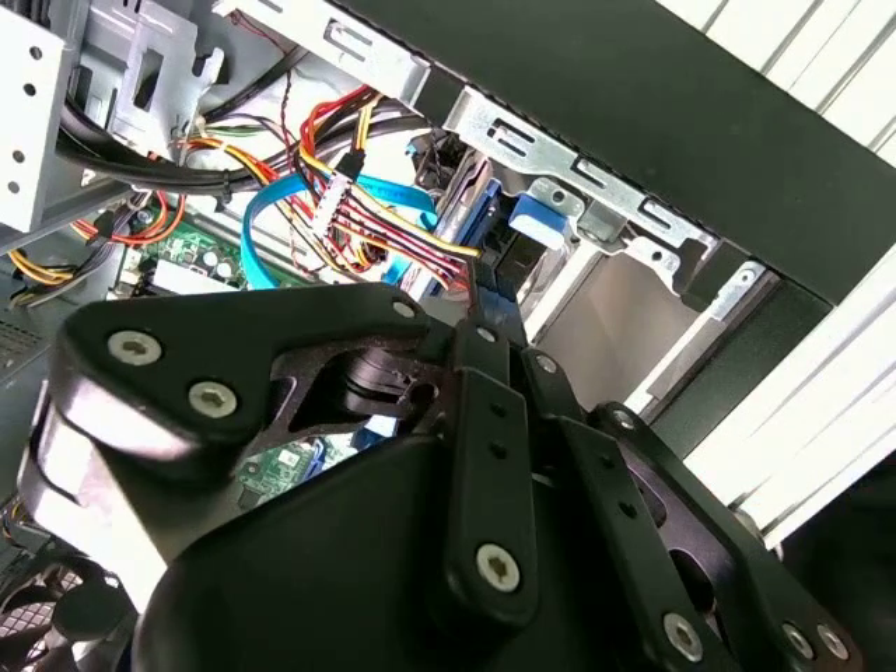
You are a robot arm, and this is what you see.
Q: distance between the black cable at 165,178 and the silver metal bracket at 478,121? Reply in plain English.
Measured in 3D, the distance from the black cable at 165,178 to the silver metal bracket at 478,121 is 169 millimeters.
